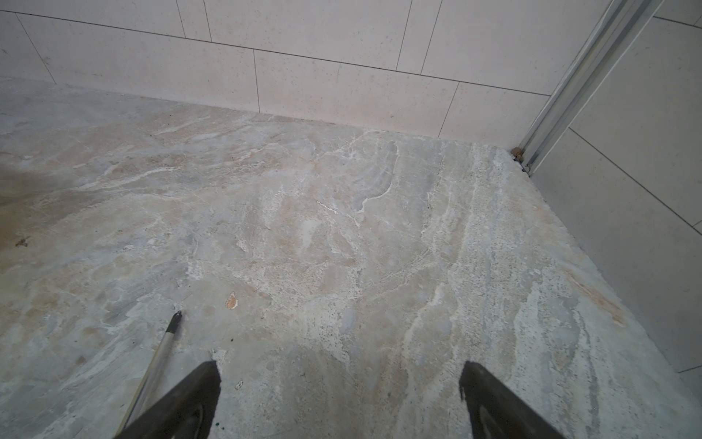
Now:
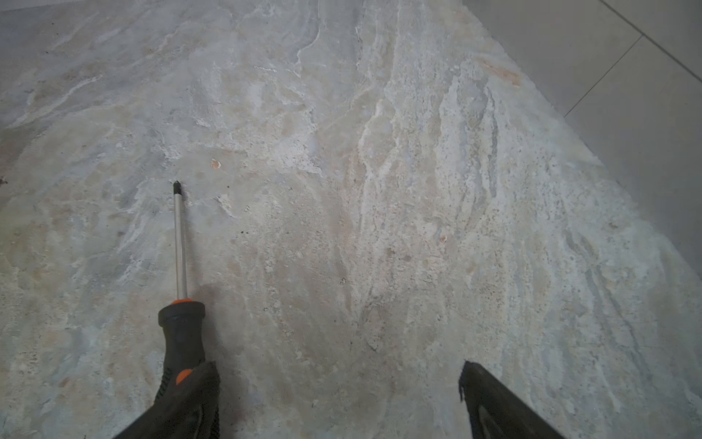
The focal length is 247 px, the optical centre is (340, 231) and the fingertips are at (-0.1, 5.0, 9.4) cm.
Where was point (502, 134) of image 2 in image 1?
[605, 396]
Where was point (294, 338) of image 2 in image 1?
out of view
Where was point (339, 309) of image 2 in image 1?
out of view
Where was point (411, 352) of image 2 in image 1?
out of view
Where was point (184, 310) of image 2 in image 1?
out of view
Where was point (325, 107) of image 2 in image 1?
[376, 271]
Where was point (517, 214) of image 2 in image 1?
out of view
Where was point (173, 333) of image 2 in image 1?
out of view
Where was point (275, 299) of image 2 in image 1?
out of view
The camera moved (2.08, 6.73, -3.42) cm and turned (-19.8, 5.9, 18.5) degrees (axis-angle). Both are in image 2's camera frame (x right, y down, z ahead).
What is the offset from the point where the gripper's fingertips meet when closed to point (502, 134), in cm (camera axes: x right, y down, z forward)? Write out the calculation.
Same point in image 1: (605, 396)
Lens distortion: small, but non-square pixels can throw off triangulation
Depth ~ 23.5 cm
Right of the camera ~ 15.5 cm
Down from the camera ~ -8.7 cm
From the fingertips = (right, down, depth) - fingertips = (15.5, -8.7, 23.5) - (-0.1, 5.0, 9.4) = (15.6, -13.7, 14.1) cm
Would closing now pinch that exact spot? no
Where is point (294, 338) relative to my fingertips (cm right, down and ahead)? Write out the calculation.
Same point in image 1: out of view, so can't triangulate
Depth ~ 16.2 cm
Right of the camera ~ -2.9 cm
Down from the camera ~ 6.5 cm
From the fingertips = (right, down, depth) - fingertips = (-2.9, 6.5, 16.2) - (-0.1, 5.0, 9.4) = (-2.8, 1.5, 6.8) cm
Would closing now pinch that exact spot? no
